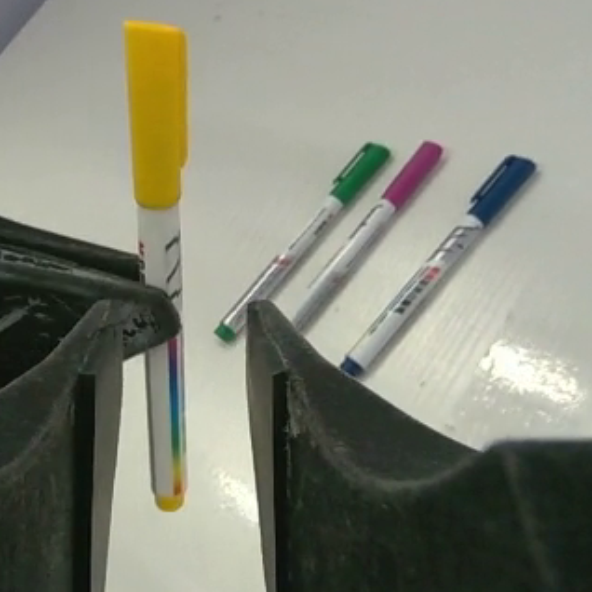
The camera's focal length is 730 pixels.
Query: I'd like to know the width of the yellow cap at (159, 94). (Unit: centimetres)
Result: Maybe 1 cm.
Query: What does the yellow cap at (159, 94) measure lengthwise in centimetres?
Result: Roughly 4 cm at its longest.
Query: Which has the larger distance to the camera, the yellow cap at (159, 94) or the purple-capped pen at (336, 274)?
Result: The farther one is the purple-capped pen.
